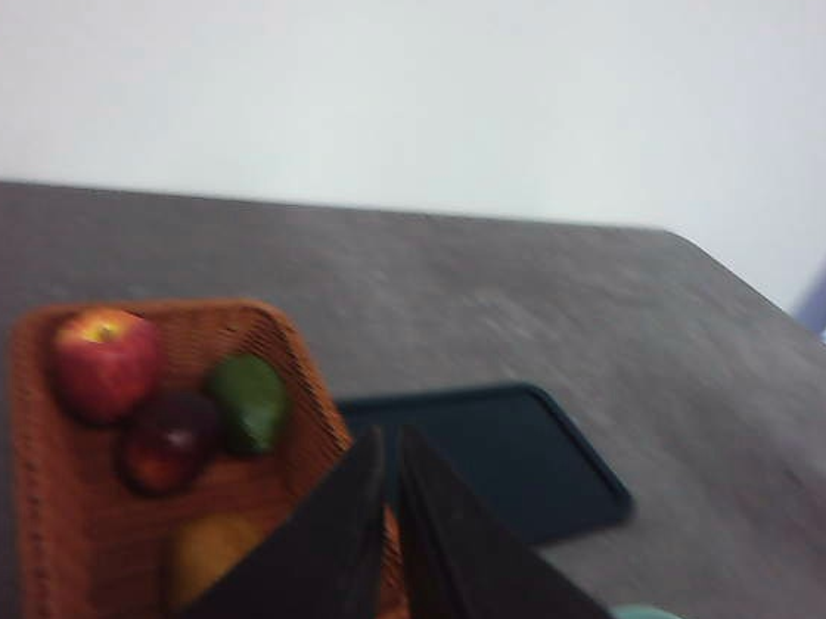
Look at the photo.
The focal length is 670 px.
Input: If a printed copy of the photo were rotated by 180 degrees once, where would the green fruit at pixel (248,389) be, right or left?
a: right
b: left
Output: a
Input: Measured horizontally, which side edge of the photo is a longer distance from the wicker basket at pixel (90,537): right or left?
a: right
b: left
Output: a
